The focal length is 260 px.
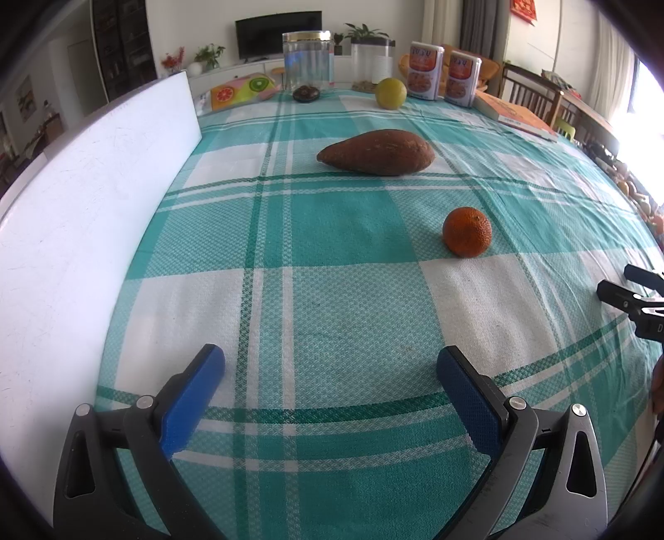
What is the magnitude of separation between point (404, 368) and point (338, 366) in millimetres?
30

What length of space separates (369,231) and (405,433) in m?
0.116

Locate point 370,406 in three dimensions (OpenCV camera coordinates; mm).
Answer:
(18, 56, 98)

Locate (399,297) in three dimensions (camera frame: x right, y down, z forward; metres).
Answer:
(0.037, 0.012, 0.130)

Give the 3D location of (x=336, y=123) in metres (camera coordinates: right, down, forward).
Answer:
(0.009, -0.184, 0.274)

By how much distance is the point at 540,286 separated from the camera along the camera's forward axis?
5.12 inches

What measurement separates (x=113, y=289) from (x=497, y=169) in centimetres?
36.4

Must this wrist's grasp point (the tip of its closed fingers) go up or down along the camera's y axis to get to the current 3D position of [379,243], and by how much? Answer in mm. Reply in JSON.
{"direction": "up", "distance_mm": 54}

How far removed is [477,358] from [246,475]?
0.390 feet

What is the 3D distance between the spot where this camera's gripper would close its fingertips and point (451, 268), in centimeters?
8.3

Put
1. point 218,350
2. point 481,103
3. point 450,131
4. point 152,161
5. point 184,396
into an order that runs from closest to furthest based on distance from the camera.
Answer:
1. point 184,396
2. point 218,350
3. point 152,161
4. point 450,131
5. point 481,103

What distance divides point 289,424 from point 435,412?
63 millimetres

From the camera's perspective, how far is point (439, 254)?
0.147m

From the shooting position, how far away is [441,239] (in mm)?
155

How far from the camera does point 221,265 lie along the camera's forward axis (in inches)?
5.62

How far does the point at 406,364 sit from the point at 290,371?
5.3 cm

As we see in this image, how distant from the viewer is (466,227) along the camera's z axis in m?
0.132

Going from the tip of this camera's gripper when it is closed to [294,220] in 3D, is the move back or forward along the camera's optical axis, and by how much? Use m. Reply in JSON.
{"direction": "forward", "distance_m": 0.035}

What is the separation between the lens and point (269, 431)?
0.299ft

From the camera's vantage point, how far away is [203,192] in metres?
0.191

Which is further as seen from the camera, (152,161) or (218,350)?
(152,161)

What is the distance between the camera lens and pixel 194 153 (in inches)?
9.56

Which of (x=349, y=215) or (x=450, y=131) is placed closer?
(x=349, y=215)

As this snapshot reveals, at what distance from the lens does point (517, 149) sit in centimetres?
27.4

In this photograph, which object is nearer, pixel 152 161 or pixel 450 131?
pixel 152 161

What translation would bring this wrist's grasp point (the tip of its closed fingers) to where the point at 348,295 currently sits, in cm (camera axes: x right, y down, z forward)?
(1.0, -2.4, 0.0)

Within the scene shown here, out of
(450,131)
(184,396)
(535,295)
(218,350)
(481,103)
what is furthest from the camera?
(481,103)
